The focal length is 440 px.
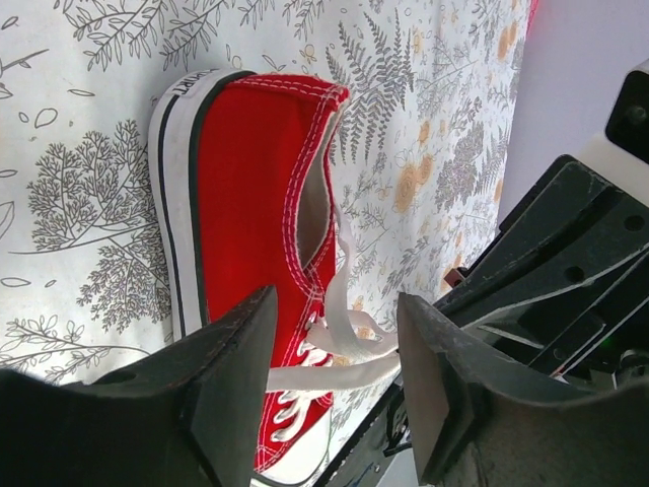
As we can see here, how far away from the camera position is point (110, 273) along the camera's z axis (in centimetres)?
18.2

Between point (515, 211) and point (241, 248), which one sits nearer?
point (241, 248)

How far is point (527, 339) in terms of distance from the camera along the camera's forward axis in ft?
0.65

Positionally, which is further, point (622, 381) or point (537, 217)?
point (622, 381)

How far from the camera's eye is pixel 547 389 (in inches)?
2.58

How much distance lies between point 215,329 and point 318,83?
0.10 meters

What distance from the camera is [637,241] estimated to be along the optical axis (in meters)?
0.17

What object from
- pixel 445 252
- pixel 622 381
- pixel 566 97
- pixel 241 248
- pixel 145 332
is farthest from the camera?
pixel 566 97

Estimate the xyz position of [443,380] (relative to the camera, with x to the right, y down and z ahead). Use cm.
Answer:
(2.3, 2.7, 8.3)

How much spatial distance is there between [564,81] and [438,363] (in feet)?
2.23

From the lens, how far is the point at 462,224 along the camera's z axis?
58.3 cm

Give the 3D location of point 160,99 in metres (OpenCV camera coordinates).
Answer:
(-0.065, -0.057, 0.176)

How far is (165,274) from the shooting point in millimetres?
205

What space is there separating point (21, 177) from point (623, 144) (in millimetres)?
253

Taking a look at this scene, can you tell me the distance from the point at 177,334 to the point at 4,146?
0.11 metres

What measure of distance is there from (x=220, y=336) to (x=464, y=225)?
1.766 ft

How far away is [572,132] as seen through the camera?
0.64 metres

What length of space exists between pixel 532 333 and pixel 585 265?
0.144ft

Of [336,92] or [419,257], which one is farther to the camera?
[419,257]

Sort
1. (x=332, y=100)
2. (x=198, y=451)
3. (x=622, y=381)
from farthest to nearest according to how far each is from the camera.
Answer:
(x=622, y=381)
(x=332, y=100)
(x=198, y=451)

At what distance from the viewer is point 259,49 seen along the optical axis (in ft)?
0.71

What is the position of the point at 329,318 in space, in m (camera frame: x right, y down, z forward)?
(0.002, 0.033, 0.193)

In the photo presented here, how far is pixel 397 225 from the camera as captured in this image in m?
0.40
